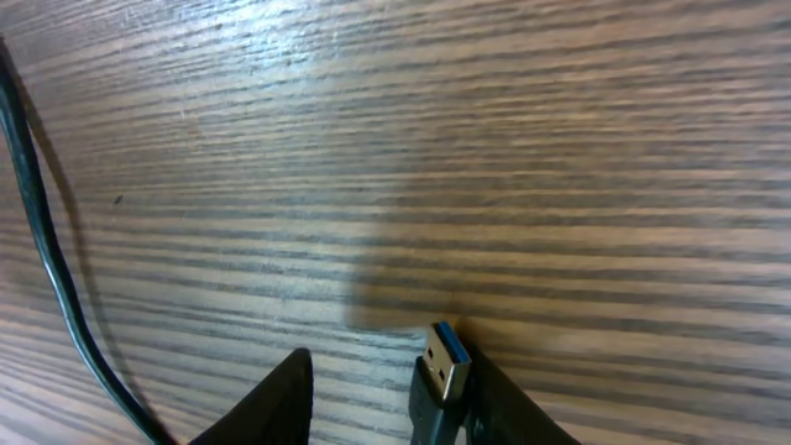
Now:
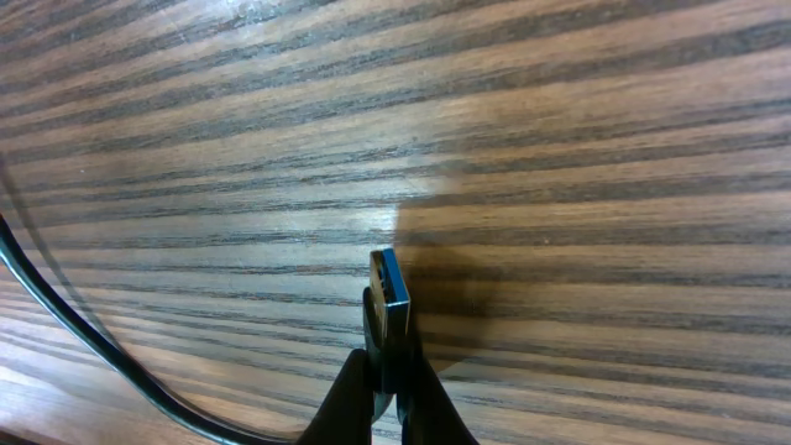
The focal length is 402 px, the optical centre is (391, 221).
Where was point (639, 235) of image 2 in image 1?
[576, 419]
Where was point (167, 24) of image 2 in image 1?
[265, 226]
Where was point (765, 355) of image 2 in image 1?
out of view
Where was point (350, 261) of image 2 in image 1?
[368, 399]
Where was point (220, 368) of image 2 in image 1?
out of view
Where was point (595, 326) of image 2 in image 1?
out of view
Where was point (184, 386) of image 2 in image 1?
out of view
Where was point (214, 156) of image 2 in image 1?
[277, 309]
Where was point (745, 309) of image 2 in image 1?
out of view
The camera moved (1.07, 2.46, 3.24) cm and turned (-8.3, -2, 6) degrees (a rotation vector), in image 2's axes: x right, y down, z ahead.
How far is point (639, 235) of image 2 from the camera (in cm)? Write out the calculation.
Same point in image 1: (576, 419)
Lens distortion: small
Without the rotation = (576, 419) rotated by (8.3, 2, -6) degrees = (599, 334)
Shift in y = 334 - 235 = 99 px
Pixels from centre = 334 - 221 = 113 px
Depth = (focal length * move down - pixels from centre * move ahead) / shift = (402 * 2.46 - 113 * 3.24) / 99 = (988.92 - 366.12) / 99 = 622.8 / 99 = 6.3 cm
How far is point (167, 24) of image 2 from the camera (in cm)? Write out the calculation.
Same point in image 1: (265, 226)
Lens distortion: small
Without the rotation = (265, 226) rotated by (8.3, 2, -6) degrees = (278, 180)
Shift in y = 180 - 24 = 156 px
Pixels from centre = 180 - 221 = -41 px
Depth = (focal length * move down - pixels from centre * move ahead) / shift = (402 * 2.46 - (-41) * 3.24) / 156 = (988.92 - (-132.84)) / 156 = 1121.76 / 156 = 7.2 cm
